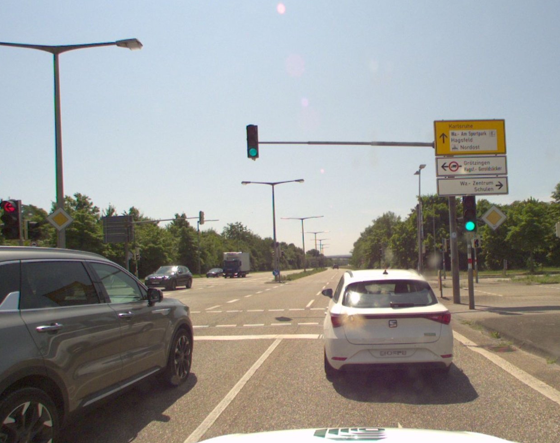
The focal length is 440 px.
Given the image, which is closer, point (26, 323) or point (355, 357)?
point (26, 323)

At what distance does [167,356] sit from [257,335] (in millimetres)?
4323

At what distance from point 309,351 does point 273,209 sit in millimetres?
32609

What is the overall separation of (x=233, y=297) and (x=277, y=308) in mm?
6832

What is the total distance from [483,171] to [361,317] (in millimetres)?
11972

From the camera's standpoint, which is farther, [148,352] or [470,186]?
[470,186]

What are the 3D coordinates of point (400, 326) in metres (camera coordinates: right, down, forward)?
(1.43, 1.21, 4.88)

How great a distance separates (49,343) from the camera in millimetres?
3415

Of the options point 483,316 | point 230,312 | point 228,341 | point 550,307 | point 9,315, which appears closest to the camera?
point 9,315

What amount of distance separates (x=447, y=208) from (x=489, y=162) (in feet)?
147

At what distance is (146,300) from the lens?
5.15m

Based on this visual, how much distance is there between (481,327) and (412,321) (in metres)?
5.14

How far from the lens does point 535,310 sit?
11.1 metres

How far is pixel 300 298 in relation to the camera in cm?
1980

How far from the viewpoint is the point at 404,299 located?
510 cm

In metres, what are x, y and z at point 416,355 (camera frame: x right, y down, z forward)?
(1.57, 1.49, 4.68)

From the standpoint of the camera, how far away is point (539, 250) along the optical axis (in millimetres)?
51317

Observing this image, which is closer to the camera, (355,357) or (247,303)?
(355,357)

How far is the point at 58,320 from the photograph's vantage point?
142 inches

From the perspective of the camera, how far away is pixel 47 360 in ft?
11.0

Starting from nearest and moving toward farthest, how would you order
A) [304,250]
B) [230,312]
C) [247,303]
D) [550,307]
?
[550,307] < [230,312] < [247,303] < [304,250]

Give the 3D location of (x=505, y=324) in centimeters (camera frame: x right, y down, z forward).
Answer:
(489, 219, 865)

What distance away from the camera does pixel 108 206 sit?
7266 cm
